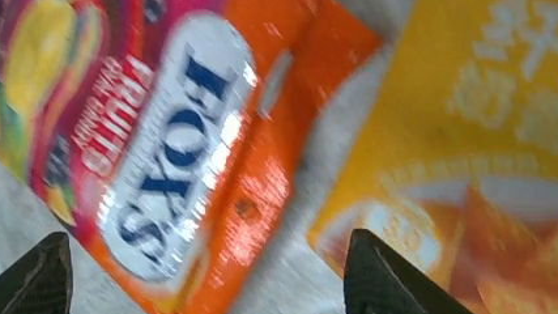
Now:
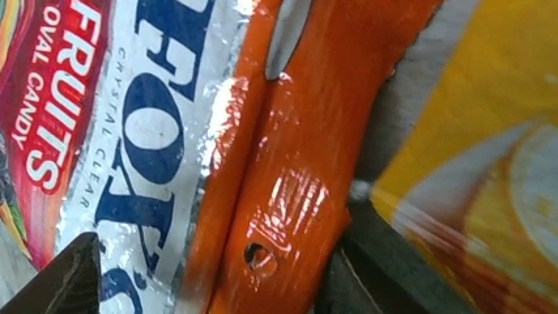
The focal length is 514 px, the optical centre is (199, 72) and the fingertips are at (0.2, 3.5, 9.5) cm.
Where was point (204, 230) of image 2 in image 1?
[214, 197]
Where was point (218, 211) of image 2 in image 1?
[223, 186]
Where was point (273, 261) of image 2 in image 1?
[252, 212]
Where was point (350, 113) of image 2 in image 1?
[298, 137]
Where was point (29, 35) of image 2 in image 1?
[95, 77]
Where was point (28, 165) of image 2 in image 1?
[86, 160]
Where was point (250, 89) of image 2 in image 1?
[251, 122]
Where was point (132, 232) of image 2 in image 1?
[164, 200]
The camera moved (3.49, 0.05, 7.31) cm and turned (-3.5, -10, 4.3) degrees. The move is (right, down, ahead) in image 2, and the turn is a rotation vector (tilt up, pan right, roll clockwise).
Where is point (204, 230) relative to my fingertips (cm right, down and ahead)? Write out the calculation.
Same point in image 1: (214, 197)
Lens distortion: small
With the camera's turn undone = (214, 197) rotated by (3.5, 10, -4.3) degrees = (313, 162)
Shift in x = 313 - 204 = 109 px
Pixels from centre = 313 - 199 = 114 px
Depth = (focal length × move right - pixels from centre × move ahead) / shift = (514 × 3.49 - 114 × 7.31) / 109 = (1793.86 - 833.34) / 109 = 960.52 / 109 = 8.8 cm
Right of the camera = (x - centre x) × depth / focal length = (204 - 199) × 8.8 / 514 = 0.1 cm
Down from the camera = (y - centre y) × depth / focal length = (230 - 72) × 8.8 / 514 = 2.7 cm
Offset = (right, down, depth) - fingertips = (0.1, 2.7, 8.8) - (0.2, 3.5, 9.5) = (-0.1, -0.8, -0.7) cm
Between the fingers? yes
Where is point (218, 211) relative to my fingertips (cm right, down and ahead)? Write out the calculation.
Same point in image 1: (223, 186)
Lens distortion: small
With the camera's turn undone = (223, 186) rotated by (3.5, 10, -4.3) degrees = (321, 150)
Shift in x = 321 - 218 = 103 px
Pixels from centre = 321 - 199 = 122 px
Depth = (focal length × move right - pixels from centre × move ahead) / shift = (514 × 3.49 - 122 × 7.31) / 103 = (1793.86 - 891.82) / 103 = 902.04 / 103 = 8.8 cm
Right of the camera = (x - centre x) × depth / focal length = (218 - 199) × 8.8 / 514 = 0.3 cm
Down from the camera = (y - centre y) × depth / focal length = (211 - 72) × 8.8 / 514 = 2.4 cm
Offset = (right, down, depth) - fingertips = (0.3, 2.4, 8.8) - (0.2, 3.5, 9.5) = (0.1, -1.1, -0.7) cm
Between the fingers? maybe
